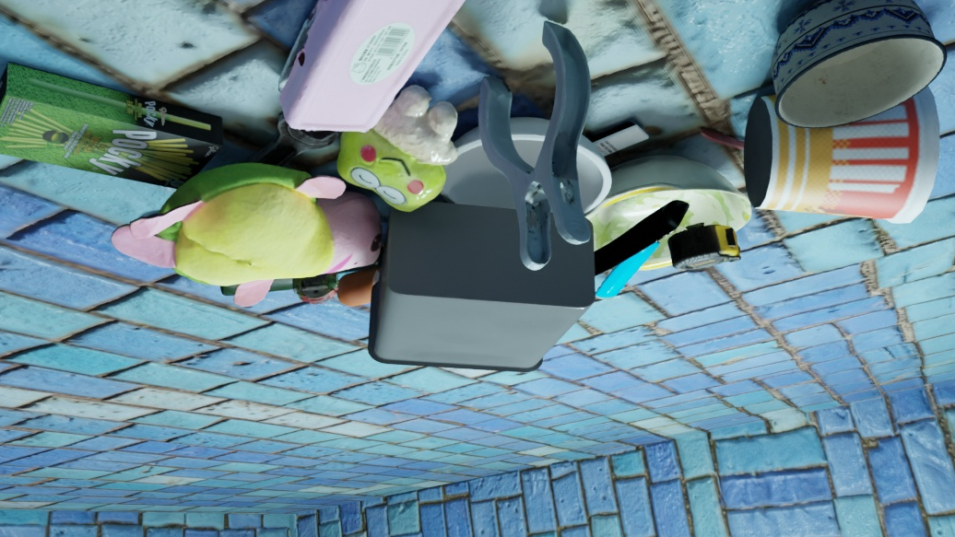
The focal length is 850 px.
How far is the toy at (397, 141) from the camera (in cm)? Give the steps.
Opposite edges: (420, 86), (362, 188)
Physical span: about 9.3 cm
Span in the image = sqrt((420 - 362)^2 + (188 - 86)^2) = 117 px
Distance = focal length * physical span / span in the image = 850 * 9.3 / 117 = 67.6 cm
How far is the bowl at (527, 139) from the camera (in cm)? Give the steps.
Opposite edges: (444, 168), (611, 177)
Physical span: about 14.4 cm
Span in the image = sqrt((611 - 444)^2 + (177 - 168)^2) = 167 px
Distance = focal length * physical span / span in the image = 850 * 14.4 / 167 = 73.3 cm
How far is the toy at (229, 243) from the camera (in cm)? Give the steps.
Opposite edges: (149, 264), (362, 194)
Physical span: about 19.0 cm
Span in the image = sqrt((362 - 149)^2 + (264 - 194)^2) = 224 px
Distance = focal length * physical span / span in the image = 850 * 19.0 / 224 = 72.1 cm
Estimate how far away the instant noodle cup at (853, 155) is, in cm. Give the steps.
Opposite edges: (743, 155), (939, 155)
Physical span: about 16.5 cm
Span in the image = 939 - 743 = 196 px
Distance = focal length * physical span / span in the image = 850 * 16.5 / 196 = 71.6 cm
